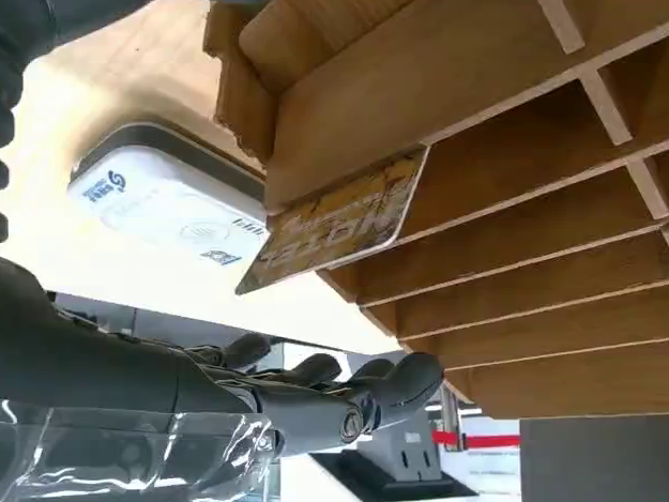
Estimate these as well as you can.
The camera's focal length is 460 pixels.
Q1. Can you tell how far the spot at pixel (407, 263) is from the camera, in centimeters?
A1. 16.9

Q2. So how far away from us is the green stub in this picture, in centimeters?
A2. not found

